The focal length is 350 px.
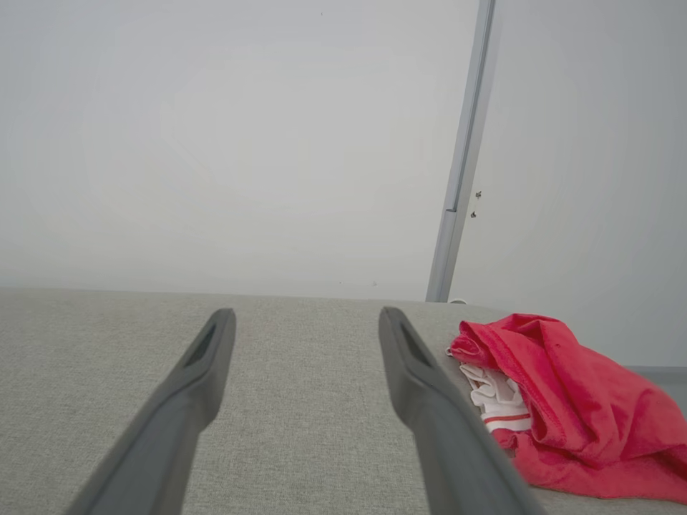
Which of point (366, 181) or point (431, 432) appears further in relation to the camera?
point (366, 181)

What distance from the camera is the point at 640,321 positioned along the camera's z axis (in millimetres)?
815

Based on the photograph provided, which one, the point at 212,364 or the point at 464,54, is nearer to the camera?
the point at 212,364

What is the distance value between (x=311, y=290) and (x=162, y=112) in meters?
0.395

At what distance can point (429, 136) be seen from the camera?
1.956ft

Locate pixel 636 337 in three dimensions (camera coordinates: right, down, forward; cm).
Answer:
(63.2, 17.5, 83.0)

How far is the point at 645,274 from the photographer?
0.772 meters

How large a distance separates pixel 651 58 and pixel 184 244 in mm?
846

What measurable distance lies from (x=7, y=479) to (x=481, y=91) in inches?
28.22

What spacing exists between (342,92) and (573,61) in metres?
0.381

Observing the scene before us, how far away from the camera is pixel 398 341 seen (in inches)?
3.55

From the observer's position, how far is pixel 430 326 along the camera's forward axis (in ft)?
1.431

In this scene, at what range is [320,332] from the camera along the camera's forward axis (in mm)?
394

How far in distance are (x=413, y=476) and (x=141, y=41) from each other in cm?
62.2

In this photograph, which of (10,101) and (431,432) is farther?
(10,101)

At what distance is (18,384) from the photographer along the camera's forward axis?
266mm

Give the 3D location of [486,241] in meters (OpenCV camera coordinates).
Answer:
(0.268, -0.030, 0.706)

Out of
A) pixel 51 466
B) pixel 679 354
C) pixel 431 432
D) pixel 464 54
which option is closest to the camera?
pixel 431 432

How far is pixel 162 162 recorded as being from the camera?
545mm

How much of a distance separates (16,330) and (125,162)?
0.309m

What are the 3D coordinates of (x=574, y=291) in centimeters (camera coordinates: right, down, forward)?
(46.3, 6.9, 77.0)

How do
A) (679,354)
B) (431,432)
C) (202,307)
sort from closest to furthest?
(431,432), (202,307), (679,354)

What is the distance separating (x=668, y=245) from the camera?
0.753 meters
